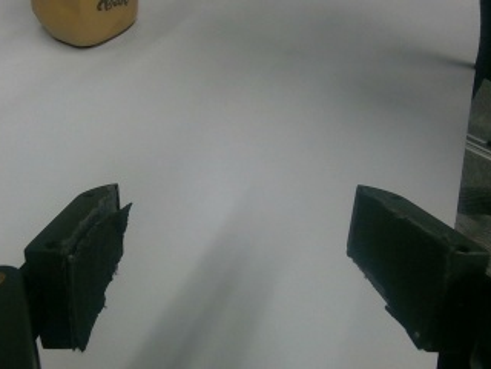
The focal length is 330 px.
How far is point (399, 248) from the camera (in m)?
0.079
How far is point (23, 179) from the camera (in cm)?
19.4
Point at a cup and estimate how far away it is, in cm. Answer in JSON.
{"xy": [86, 17], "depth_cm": 24.3}
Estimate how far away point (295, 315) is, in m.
0.169
